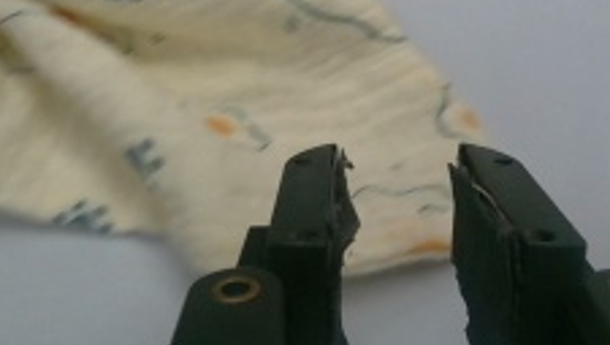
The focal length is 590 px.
1. Guess how far pixel 269,313 is from the lens. [meters] Just the number.
0.066
2. Compared with pixel 397,245, is pixel 321,55 closer to the camera?
Nope
3. How far is the cloth at pixel 112,66 from where the picture was taken? [meters] Just the number.
0.186
4. What's the depth of pixel 55,313 in this frame? [meters] Just the number.
0.174
5. Tell me the distance from the viewpoint to pixel 6,120. [meters] Just the number.
0.188
